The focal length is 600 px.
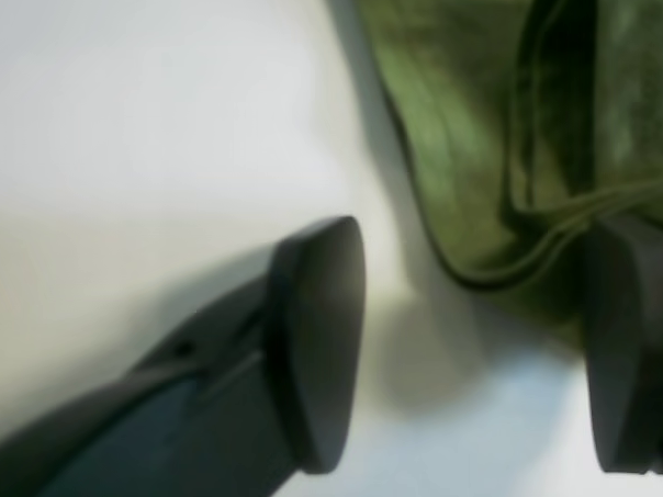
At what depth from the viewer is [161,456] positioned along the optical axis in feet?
0.24

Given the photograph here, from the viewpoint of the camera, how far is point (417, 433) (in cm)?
11.9

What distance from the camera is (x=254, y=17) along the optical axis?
13.8 cm

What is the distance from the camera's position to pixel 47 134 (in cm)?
14.1

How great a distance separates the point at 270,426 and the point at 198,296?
0.154 feet

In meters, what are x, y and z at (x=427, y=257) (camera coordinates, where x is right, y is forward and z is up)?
(0.020, 0.124, -0.002)

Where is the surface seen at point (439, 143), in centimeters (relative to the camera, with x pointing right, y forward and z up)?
(2.3, 12.5, 2.2)

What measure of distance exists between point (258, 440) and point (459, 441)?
0.05 metres

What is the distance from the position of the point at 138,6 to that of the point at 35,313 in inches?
2.60

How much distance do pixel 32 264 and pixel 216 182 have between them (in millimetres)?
39

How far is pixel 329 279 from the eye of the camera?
9.8 centimetres

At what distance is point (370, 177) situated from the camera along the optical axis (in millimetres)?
128

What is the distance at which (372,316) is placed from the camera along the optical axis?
12.4 cm

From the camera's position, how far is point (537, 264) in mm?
108

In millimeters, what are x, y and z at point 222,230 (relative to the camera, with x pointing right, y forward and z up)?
(-21, 132, 3)

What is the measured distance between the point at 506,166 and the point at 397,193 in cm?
2.4

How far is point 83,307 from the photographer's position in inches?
5.29
